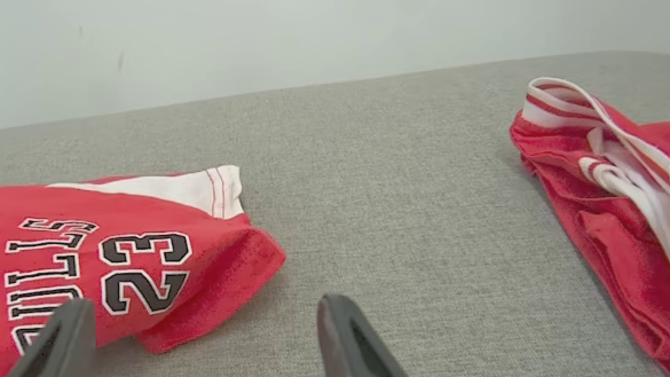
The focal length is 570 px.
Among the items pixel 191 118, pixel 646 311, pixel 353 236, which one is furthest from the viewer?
pixel 191 118

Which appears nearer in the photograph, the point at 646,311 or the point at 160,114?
the point at 646,311

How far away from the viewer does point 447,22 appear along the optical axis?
2.091ft

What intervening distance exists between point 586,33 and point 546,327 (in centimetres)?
51.6

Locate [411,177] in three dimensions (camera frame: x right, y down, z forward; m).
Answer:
(0.039, -0.005, 0.312)

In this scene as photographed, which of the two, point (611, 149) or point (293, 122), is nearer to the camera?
point (611, 149)

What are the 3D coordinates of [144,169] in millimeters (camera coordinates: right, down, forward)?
(-114, -14, 333)

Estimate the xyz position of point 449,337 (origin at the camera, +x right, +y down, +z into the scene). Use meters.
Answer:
(0.043, 0.056, 0.217)

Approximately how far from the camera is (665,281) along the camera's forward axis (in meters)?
0.226

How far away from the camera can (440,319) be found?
22.3 cm

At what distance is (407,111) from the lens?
0.392 meters

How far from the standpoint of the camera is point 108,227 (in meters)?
0.204

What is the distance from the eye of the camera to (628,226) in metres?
0.247

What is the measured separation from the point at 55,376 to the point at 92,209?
0.152 meters

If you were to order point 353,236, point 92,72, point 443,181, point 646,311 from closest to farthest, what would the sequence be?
point 646,311 < point 353,236 < point 443,181 < point 92,72

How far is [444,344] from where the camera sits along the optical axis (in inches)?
8.42

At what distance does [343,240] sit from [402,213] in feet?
0.113

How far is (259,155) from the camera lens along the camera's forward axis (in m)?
0.342

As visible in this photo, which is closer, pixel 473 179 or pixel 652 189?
pixel 652 189

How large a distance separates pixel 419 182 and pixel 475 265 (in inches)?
2.72

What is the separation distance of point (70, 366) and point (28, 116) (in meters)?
0.611

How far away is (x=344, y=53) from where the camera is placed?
63.3cm

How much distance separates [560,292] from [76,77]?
21.24 inches
